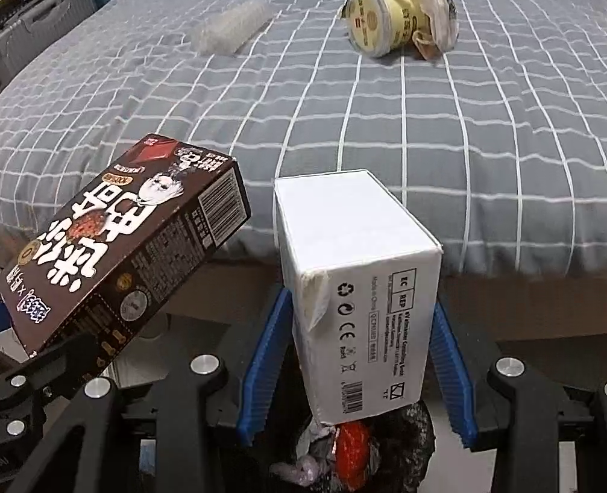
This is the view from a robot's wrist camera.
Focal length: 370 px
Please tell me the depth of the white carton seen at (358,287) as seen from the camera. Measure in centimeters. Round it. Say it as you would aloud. ten centimetres
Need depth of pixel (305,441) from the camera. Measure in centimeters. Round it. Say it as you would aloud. sixty-two centimetres
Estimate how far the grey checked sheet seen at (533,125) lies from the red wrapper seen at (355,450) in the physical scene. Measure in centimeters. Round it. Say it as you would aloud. fifty-six centimetres
